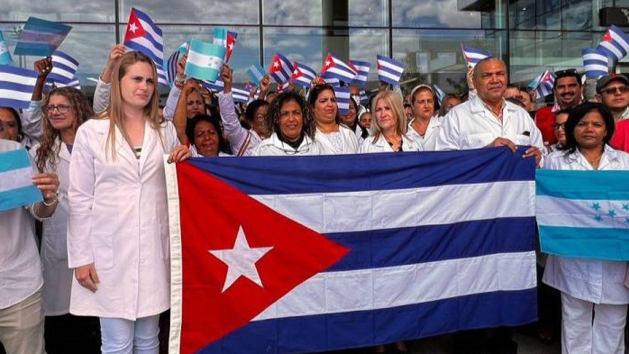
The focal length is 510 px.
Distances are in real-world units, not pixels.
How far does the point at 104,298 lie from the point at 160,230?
1.54 ft

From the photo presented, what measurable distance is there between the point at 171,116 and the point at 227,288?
129cm

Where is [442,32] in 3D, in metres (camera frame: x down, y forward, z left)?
(-3.91, 14.27, -3.48)

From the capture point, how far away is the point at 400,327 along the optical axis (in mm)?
3402

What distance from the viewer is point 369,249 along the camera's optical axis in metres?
3.39

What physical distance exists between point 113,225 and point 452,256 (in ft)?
7.17

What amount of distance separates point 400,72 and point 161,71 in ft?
10.0

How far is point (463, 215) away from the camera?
3.56 meters

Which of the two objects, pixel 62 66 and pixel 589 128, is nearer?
pixel 589 128

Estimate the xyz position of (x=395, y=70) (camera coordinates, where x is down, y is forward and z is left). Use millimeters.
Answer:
(-1188, 5864, -908)

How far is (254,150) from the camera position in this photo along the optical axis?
4336mm

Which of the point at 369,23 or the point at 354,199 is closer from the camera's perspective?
the point at 354,199

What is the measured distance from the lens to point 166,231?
2.98m

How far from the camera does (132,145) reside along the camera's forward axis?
9.35 feet

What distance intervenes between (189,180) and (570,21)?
1537 cm

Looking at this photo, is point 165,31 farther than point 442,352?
Yes

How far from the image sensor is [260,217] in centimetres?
322

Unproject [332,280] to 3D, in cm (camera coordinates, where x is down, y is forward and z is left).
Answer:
(68, 332, -12)

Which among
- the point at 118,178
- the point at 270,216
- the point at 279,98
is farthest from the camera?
the point at 279,98

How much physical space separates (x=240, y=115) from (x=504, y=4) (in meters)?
10.4

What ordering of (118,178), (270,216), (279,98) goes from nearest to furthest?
(118,178)
(270,216)
(279,98)

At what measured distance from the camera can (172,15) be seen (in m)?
12.8

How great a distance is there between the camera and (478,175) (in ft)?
11.8
